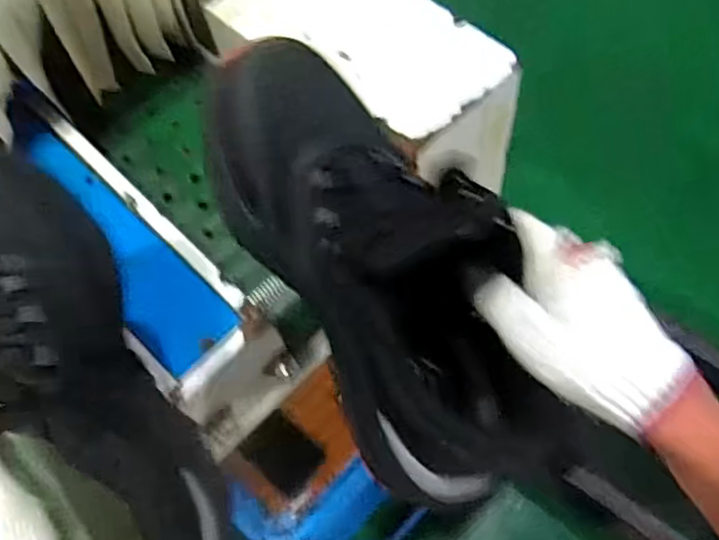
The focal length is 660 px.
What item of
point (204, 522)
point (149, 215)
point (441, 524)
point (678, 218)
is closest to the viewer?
point (204, 522)

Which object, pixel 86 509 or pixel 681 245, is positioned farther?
pixel 681 245

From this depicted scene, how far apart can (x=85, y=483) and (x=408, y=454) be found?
6.84 inches

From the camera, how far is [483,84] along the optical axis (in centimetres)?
56.6

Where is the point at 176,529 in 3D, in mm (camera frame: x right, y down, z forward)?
(-105, 150, 388)

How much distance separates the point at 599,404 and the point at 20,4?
1.796 feet

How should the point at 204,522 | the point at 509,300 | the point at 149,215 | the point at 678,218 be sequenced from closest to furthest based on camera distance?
the point at 509,300
the point at 204,522
the point at 149,215
the point at 678,218

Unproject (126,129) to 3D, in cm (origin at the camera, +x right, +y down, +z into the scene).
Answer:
(-23.6, -14.3, 69.2)

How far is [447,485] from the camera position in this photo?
0.387 meters

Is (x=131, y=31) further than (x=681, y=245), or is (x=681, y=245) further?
(x=681, y=245)

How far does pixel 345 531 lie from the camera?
1.295 meters

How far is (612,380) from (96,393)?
0.282 metres

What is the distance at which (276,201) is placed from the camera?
38.5 cm

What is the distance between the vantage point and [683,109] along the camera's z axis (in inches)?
82.25

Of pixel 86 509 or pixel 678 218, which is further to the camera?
pixel 678 218

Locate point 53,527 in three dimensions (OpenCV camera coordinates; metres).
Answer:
(-0.144, 0.121, 0.320)

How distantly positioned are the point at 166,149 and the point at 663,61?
6.565 ft

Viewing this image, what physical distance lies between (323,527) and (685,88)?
1749mm

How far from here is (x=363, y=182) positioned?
380mm

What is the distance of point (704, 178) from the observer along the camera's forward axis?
81.58 inches

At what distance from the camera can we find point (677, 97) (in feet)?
6.896

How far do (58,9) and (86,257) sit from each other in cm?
29.4

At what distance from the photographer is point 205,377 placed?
533 millimetres
